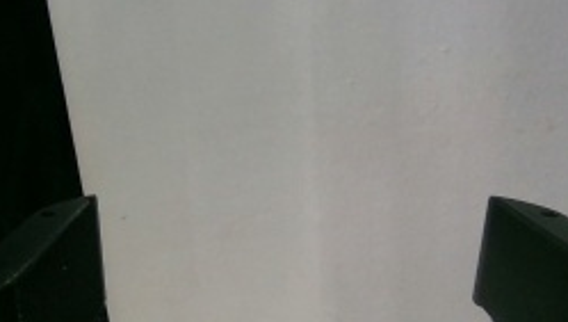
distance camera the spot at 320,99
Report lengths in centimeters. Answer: 21.8 centimeters.
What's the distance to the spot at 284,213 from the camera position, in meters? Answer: Close to 0.228 meters.
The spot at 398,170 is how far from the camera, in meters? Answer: 0.218 meters, roughly.
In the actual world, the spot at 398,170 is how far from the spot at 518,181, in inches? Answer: I'd say 1.9 inches.
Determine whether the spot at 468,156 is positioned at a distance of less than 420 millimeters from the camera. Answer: yes
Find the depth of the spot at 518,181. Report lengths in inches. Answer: It's 8.4 inches away.
